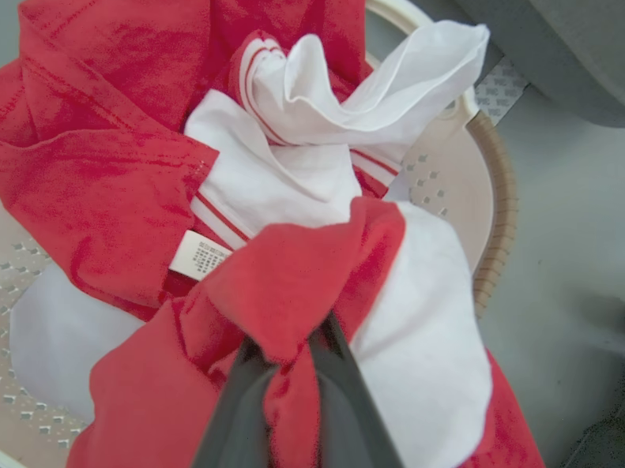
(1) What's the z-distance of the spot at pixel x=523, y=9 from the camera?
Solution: roughly 30.7 cm
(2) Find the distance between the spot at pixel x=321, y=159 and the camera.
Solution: roughly 21.0 cm
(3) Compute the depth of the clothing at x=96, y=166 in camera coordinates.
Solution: roughly 17.4 cm
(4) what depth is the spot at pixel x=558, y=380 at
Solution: roughly 40.4 cm
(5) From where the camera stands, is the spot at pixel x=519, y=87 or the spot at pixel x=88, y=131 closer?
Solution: the spot at pixel x=88, y=131
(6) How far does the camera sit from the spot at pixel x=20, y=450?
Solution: roughly 17.2 cm
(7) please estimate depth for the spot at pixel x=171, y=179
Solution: roughly 18.7 cm
